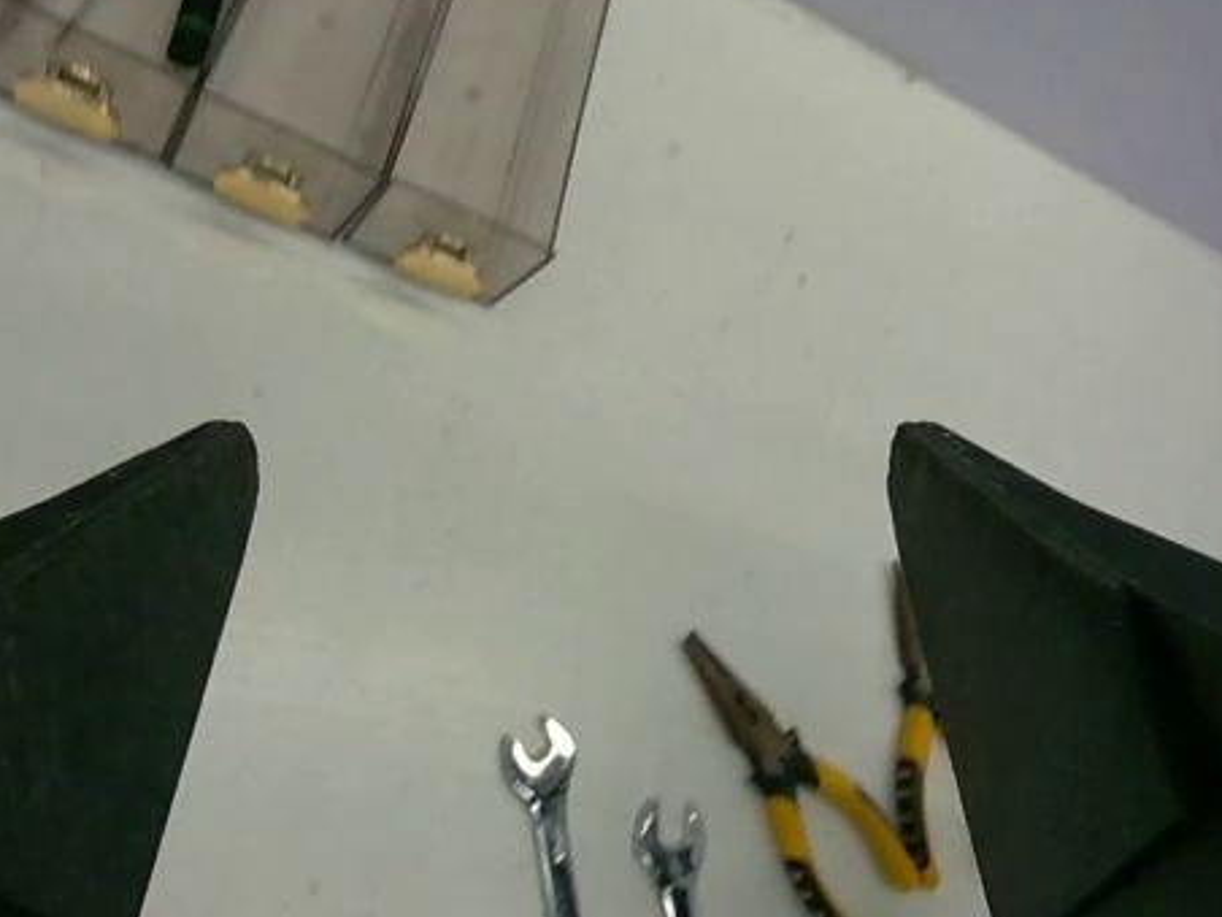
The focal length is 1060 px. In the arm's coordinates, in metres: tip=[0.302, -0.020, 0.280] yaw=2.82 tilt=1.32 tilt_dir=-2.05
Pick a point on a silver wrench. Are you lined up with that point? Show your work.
Silver wrench: at (539, 783)
Spot straight below the gripper: (185, 635)
Offset right in the picture ≈ 0.147 m
Offset up in the picture ≈ -0.052 m
Picture right, in the arm's axes = (cos(yaw), sin(yaw)) = (cos(2.82), sin(2.82)) = (-0.949, 0.316)
Picture up, in the arm's axes = (-sin(yaw), cos(yaw)) = (-0.316, -0.949)
Move = offset right · picture right + offset up · picture up = 0.147 · (-0.949, 0.316) + (-0.052) · (-0.316, -0.949) = (-0.123, 0.096) m
New position = tip + move = (0.302, -0.020) + (-0.123, 0.096) = (0.179, 0.076) m
Distance to move = √((-0.123)² + 0.096²) = 0.156 m
Lined up (within 0.02 m)? 0.156 ≥ 0.02, so no
